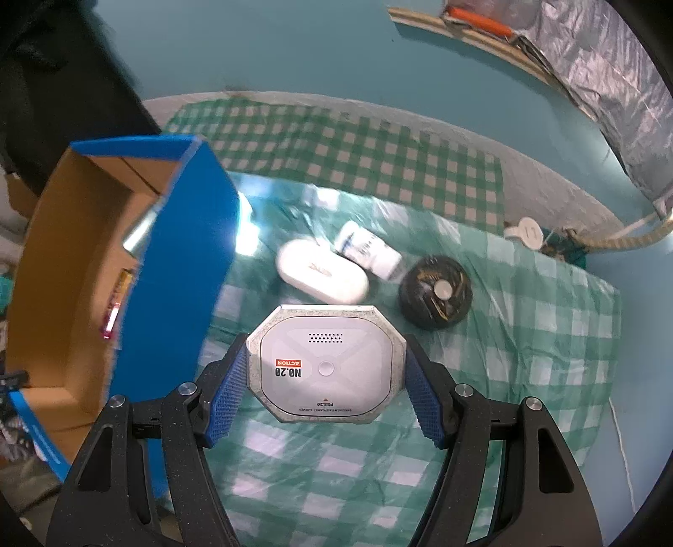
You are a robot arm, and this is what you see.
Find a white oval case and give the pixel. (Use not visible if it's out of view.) x=322, y=278
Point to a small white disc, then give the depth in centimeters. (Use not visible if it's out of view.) x=526, y=227, 69cm
